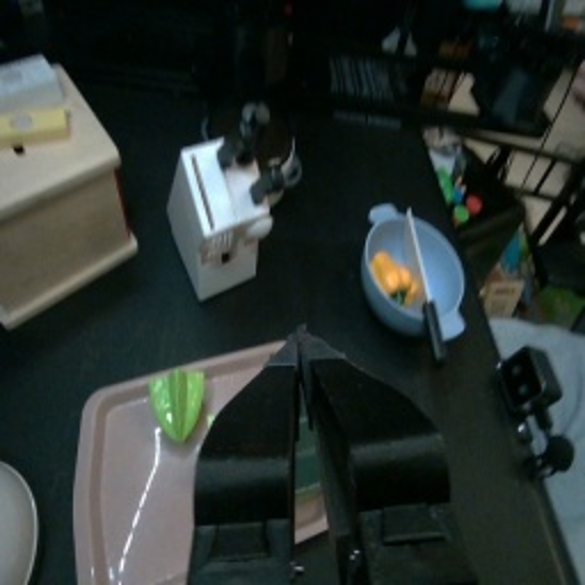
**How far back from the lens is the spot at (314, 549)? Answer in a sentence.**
I'd estimate 312 millimeters.

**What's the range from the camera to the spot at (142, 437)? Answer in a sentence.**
The camera is 335 millimeters from the spot at (142, 437).

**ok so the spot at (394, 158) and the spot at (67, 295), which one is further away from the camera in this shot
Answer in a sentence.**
The spot at (394, 158) is the farther one.

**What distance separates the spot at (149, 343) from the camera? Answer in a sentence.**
The depth is 384 millimeters.

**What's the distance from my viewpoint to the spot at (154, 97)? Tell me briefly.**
596 millimeters from the camera.

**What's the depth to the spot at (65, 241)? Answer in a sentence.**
It's about 366 millimeters away.

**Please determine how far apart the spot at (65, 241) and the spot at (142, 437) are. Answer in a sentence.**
My estimate is 173 millimeters.

